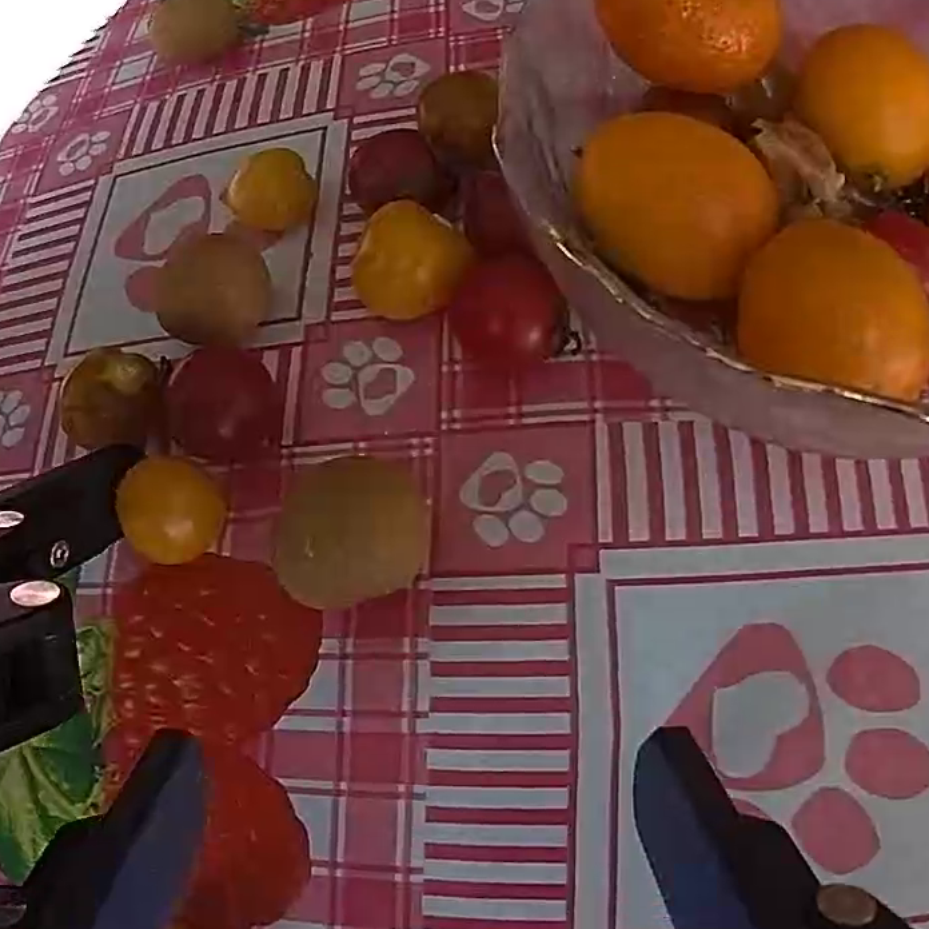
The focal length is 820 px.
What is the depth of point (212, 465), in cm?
15.5
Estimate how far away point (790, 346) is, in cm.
11.1
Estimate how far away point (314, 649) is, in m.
0.15
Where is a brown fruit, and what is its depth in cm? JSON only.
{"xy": [212, 284], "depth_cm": 15.6}
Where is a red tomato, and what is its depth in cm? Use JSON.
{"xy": [509, 308], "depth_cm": 13.9}
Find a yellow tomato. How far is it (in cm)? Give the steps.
Location: (168, 507)
Opposite edges: (116, 510), (226, 510)
Span in pixels = 226 - 116 = 110 px
Physical span ≈ 2.1 cm
Depth = focal length × physical span / span in pixels = 820 × 2.1 / 110 = 15.7 cm
